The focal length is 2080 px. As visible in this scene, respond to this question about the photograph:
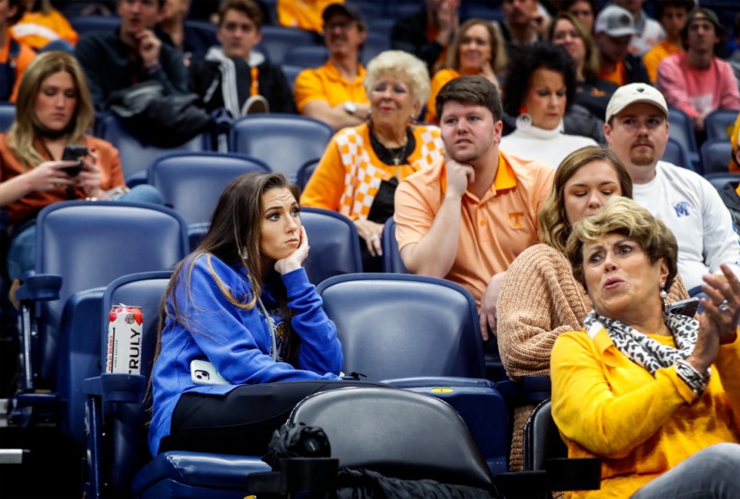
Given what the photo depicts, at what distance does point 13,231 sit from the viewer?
7.92 metres

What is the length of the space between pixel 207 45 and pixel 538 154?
5610 millimetres

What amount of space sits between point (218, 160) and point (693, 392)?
16.0ft

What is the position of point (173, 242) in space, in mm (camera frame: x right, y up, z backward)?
(-683, 26, -7262)

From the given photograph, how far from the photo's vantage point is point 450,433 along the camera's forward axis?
14.3 feet

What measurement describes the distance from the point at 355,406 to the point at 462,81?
311 cm

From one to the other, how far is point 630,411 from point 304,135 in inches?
240

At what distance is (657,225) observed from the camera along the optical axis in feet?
15.8

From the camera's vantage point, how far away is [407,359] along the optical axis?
6082mm

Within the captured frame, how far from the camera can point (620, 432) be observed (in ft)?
13.8

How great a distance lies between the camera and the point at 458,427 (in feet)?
14.4

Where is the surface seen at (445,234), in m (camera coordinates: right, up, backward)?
(0.24, 0.05, -6.74)

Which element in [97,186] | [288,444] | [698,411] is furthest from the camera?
[97,186]

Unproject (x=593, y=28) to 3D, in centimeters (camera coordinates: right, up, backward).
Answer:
(155, 154, -1450)

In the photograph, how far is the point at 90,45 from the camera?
10.6m

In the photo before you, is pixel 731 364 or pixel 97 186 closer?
pixel 731 364

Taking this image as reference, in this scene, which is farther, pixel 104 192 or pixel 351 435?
pixel 104 192

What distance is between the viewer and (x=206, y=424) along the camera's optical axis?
16.4ft

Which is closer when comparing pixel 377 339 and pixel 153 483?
pixel 153 483

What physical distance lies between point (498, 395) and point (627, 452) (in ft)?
2.79

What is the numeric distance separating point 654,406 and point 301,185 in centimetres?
503

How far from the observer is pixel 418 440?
4270 mm

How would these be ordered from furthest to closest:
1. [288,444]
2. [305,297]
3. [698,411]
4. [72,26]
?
[72,26], [305,297], [698,411], [288,444]
